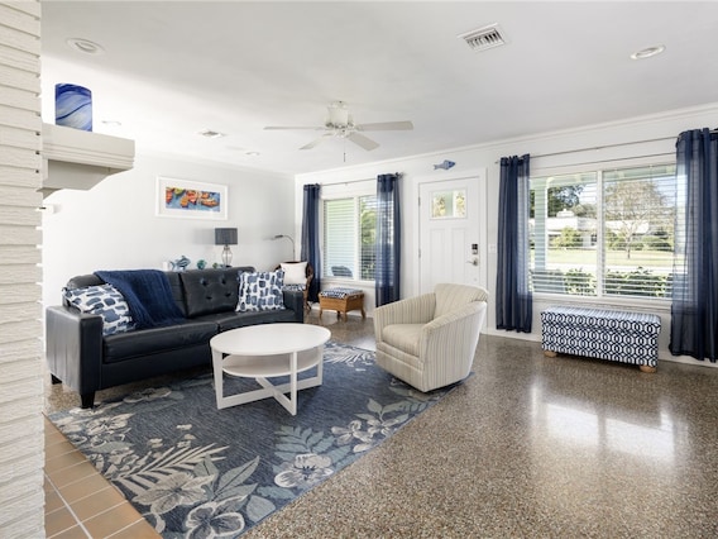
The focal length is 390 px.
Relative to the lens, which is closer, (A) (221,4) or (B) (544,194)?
(A) (221,4)

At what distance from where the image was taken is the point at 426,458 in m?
2.20

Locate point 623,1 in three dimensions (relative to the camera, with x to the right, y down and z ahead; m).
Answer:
(1.50, -1.51, 2.16)

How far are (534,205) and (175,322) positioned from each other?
4258 millimetres

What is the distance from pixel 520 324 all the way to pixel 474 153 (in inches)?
91.8

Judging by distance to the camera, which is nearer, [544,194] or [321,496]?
[321,496]

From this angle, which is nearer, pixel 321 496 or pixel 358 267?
pixel 321 496

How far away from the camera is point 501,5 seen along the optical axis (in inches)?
86.9

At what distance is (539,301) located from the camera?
4786mm

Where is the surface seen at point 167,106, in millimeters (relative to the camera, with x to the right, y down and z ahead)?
(-1857, -1579, 3892)

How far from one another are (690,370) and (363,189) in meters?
4.87

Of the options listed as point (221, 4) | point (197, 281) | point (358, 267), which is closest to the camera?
point (221, 4)

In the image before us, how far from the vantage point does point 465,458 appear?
2194mm

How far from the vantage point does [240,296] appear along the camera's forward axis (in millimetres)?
4395

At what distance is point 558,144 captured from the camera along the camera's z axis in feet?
15.0

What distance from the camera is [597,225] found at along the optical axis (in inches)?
174

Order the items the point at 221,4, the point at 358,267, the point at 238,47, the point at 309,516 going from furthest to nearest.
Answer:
the point at 358,267 > the point at 238,47 > the point at 221,4 > the point at 309,516

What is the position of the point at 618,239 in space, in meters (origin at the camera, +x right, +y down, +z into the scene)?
(2.91, -0.33, 4.27)

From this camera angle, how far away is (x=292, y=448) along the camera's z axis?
2351 millimetres

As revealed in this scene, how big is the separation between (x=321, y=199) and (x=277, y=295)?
318cm

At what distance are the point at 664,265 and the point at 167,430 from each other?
4.82 metres

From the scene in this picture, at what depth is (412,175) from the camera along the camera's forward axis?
5925mm

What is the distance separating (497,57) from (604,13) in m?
0.69
